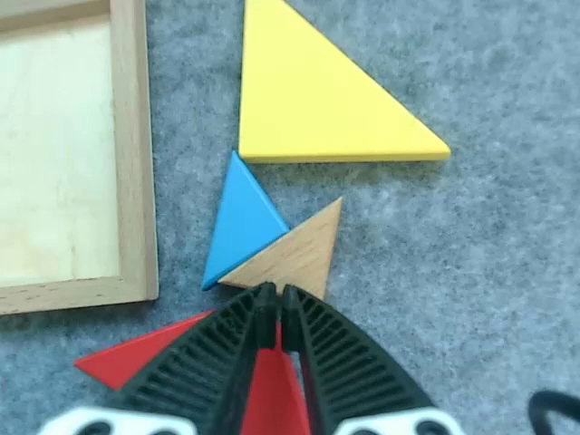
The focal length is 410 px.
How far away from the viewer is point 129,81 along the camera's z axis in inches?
5.58

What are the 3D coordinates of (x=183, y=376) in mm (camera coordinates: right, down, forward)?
(-24, 33, 85)

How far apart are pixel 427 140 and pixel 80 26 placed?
0.436ft

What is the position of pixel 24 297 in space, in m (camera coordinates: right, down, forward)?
(-0.089, 0.026, 0.132)

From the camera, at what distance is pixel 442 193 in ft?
0.43

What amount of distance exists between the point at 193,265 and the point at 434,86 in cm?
10.1

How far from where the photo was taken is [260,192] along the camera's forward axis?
0.13 metres

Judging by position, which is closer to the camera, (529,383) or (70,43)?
(529,383)

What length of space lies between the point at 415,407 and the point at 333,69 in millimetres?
102

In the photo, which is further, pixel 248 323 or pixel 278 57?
pixel 278 57

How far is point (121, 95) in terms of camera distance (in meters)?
0.14

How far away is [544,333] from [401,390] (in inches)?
2.69

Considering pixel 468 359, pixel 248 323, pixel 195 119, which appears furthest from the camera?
pixel 195 119

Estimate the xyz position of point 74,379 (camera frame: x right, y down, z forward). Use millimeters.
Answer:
(-75, 54, 137)

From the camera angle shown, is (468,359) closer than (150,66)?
Yes

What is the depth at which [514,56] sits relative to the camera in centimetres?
13.6

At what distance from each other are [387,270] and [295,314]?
39mm

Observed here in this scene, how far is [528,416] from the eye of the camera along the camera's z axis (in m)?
0.12

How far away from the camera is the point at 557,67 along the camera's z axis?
133mm

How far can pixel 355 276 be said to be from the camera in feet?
0.43

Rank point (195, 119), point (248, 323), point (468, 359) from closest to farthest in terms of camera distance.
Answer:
1. point (248, 323)
2. point (468, 359)
3. point (195, 119)

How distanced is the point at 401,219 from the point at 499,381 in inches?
2.22

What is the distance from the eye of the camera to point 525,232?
0.13m
